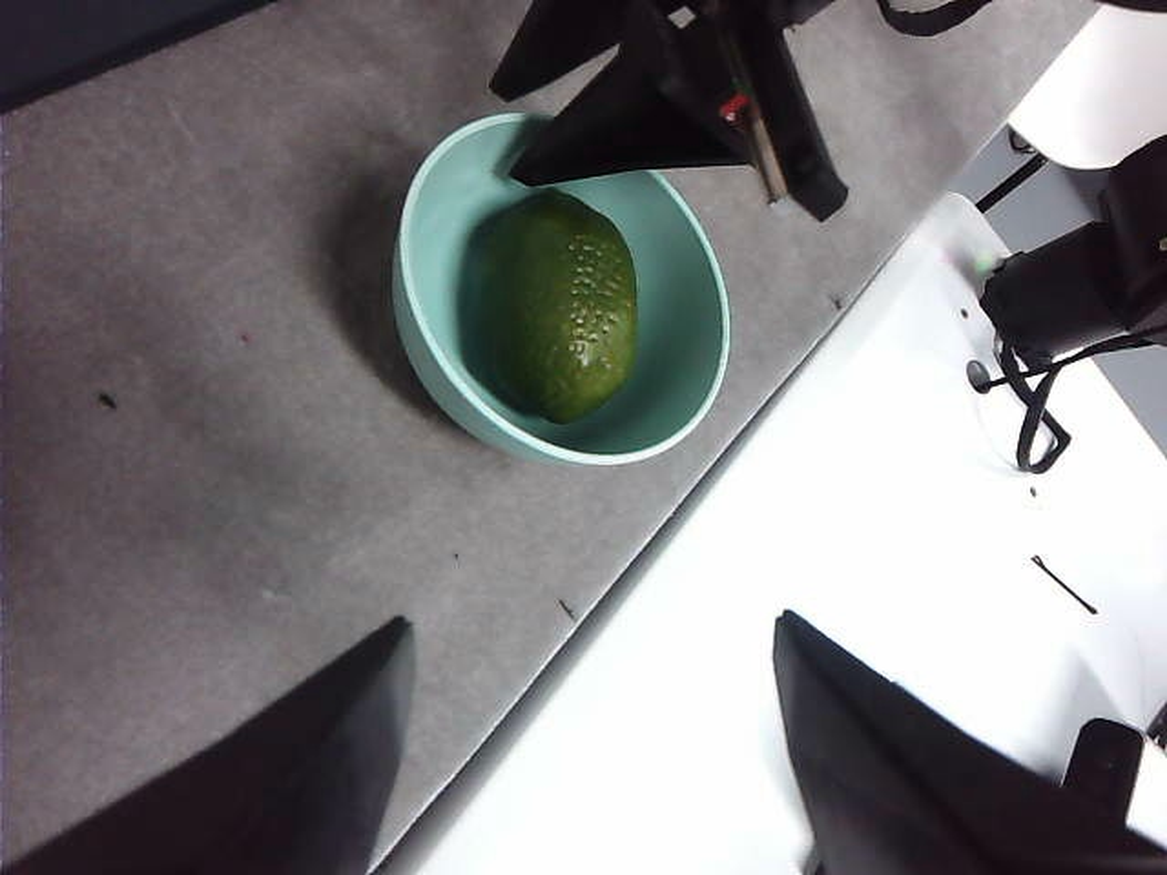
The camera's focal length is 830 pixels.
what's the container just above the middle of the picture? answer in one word bowl
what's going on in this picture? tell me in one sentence a dark green, avocado-like object sits in a teal bowl on a grey surface, with a black robot gripper reaching over the rim and another pair of dark gripper fingers at the bottom of the view.
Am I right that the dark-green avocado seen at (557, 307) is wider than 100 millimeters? no
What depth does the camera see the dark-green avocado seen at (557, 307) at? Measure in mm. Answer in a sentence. The dark-green avocado seen at (557, 307) sits 264 millimeters from the camera.
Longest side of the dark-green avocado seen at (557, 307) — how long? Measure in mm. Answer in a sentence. The physical length of the dark-green avocado seen at (557, 307) comes to roughly 80 millimeters.
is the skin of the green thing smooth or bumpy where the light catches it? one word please bumpy
